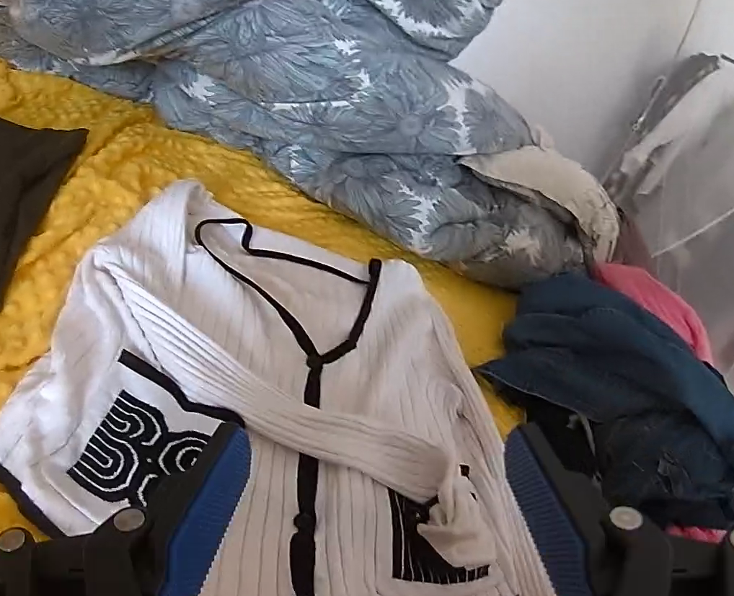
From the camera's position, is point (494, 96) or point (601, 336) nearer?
point (601, 336)

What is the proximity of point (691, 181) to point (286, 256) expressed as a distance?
3.971 ft

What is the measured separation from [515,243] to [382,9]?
393 mm

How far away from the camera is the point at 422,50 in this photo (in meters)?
0.559

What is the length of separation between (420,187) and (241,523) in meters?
0.470

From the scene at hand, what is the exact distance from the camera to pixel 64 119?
1.408 ft

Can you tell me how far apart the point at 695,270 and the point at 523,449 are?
114.3 centimetres

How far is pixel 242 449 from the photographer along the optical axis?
0.106 metres

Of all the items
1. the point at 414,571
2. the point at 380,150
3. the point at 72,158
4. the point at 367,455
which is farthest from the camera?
the point at 380,150

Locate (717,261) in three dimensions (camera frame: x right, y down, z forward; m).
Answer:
(0.873, -0.101, 0.850)

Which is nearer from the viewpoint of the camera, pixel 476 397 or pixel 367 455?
pixel 367 455

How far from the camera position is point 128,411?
9.53 inches

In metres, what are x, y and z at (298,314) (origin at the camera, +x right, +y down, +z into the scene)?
(-0.063, 0.015, 0.408)

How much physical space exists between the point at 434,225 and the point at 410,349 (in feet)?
0.661

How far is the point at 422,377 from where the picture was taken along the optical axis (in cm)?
43.8

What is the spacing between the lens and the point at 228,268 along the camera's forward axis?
38.2 centimetres

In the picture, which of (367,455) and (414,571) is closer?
(414,571)

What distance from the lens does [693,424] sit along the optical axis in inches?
15.39

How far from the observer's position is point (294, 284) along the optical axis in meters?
0.452

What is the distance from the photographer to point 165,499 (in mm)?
83

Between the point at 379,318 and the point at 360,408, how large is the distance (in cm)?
13.3

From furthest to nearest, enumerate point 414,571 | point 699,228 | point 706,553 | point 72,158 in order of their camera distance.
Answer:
point 699,228 > point 72,158 > point 414,571 > point 706,553

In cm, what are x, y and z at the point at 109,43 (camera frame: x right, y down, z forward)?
(-27.7, -27.6, 35.8)
